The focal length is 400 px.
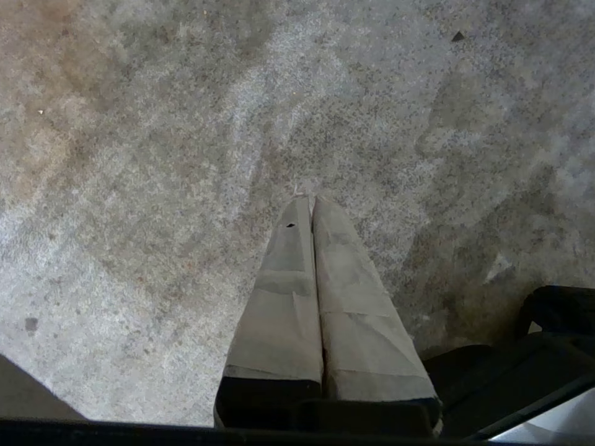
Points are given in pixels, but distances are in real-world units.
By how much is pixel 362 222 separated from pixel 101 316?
384mm

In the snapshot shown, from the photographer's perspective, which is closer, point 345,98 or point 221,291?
point 345,98

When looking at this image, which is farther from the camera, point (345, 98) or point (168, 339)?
point (168, 339)

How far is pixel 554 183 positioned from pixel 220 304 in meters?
0.457

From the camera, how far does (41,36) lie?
0.474m

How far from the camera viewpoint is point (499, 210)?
1.727ft

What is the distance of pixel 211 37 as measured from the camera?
479 millimetres

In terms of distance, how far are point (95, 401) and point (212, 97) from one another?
47.1 cm

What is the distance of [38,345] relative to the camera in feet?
1.811

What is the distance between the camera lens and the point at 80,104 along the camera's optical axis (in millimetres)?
490

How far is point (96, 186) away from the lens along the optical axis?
51.0 cm

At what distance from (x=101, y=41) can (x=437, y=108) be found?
42.0 centimetres

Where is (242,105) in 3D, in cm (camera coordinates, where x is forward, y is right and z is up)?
(49.5, -6.9, 14.5)

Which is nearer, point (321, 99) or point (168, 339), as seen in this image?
point (321, 99)

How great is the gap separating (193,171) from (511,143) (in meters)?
0.399

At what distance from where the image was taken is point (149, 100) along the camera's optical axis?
491mm

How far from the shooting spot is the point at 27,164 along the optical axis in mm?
503

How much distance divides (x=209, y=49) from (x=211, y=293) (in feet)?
1.031

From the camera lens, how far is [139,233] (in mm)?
523

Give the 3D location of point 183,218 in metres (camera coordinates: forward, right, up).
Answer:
(0.520, -0.151, 0.006)

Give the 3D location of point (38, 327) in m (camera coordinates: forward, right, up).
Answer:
(0.547, -0.372, -0.150)
